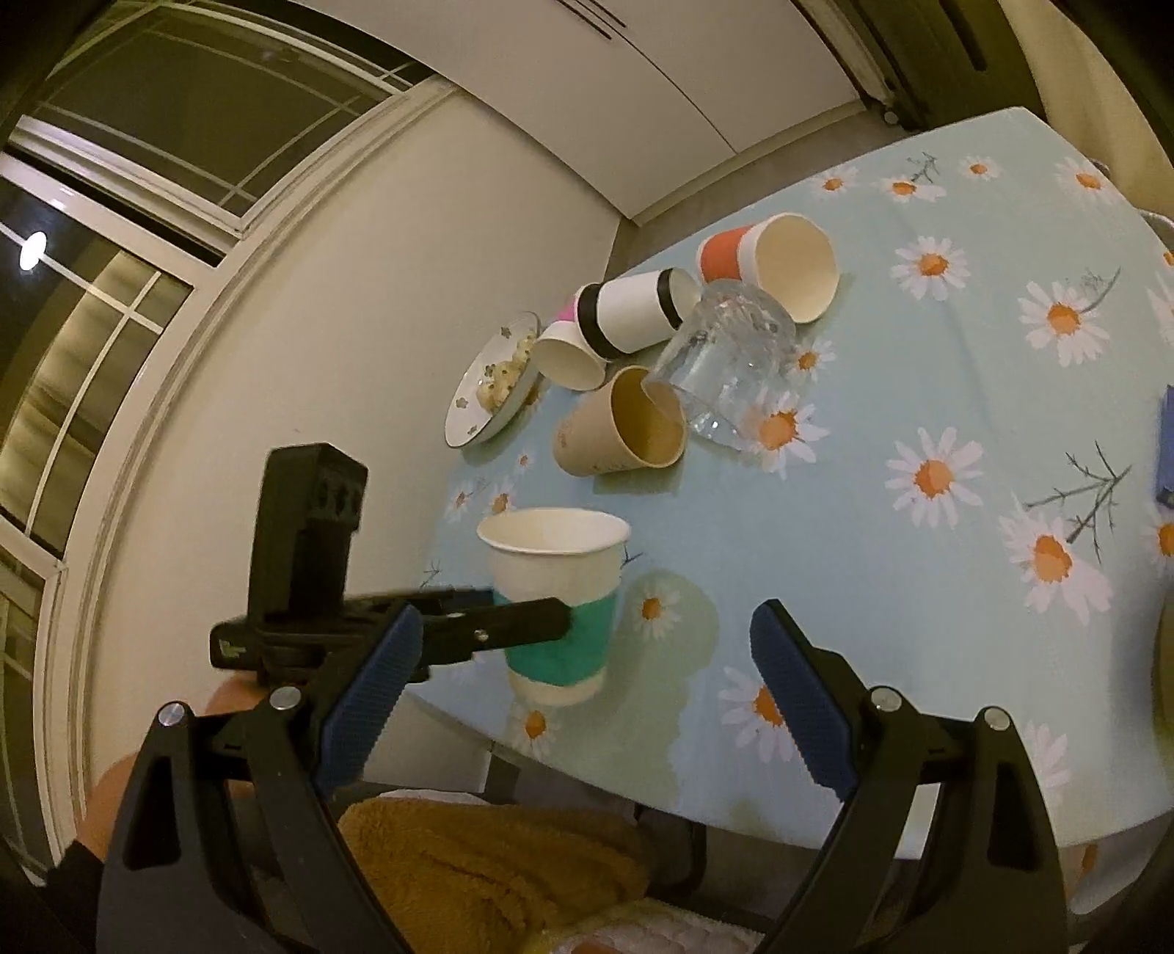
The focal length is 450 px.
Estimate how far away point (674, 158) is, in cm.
120.0
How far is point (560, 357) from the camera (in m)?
0.410
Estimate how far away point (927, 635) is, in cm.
14.6
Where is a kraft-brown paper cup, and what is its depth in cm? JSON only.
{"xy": [605, 432], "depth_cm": 28.7}
